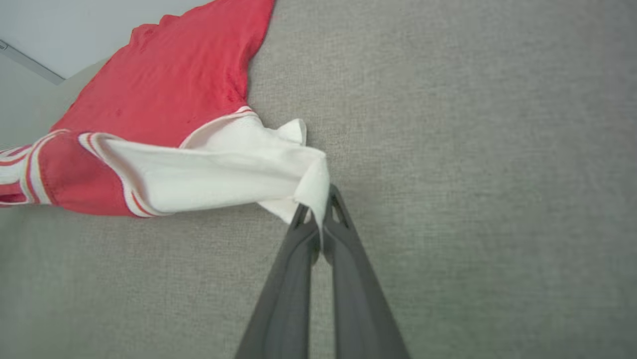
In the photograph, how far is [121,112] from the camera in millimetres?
275

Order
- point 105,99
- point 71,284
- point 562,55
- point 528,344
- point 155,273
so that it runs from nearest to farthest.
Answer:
point 528,344 < point 562,55 < point 155,273 < point 71,284 < point 105,99

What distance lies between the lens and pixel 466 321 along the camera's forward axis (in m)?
0.116

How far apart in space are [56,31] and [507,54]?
94.2 cm

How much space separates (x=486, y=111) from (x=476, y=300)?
0.107 metres

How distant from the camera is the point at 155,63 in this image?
0.288 metres

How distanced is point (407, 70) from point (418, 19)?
5.4 cm

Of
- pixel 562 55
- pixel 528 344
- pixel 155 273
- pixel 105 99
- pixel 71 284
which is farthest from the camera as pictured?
pixel 105 99

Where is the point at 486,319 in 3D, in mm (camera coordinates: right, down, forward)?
(82, 69, 113)

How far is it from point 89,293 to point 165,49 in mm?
275

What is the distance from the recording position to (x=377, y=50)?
18.8cm

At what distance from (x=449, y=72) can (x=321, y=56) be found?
0.332ft

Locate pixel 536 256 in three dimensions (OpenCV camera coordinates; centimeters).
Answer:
(10.7, 3.9, 11.4)

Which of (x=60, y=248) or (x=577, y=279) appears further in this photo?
(x=60, y=248)

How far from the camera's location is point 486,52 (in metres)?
0.159

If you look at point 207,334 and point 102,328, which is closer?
point 207,334

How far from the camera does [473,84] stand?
6.03 inches

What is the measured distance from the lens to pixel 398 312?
0.126 m

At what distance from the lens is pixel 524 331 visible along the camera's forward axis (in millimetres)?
107

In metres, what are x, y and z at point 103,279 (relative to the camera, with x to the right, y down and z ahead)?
(-0.184, 0.089, 0.201)

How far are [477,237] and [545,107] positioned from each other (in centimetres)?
8.7

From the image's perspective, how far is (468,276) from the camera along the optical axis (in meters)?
0.121

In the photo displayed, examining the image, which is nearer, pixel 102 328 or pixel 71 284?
pixel 102 328
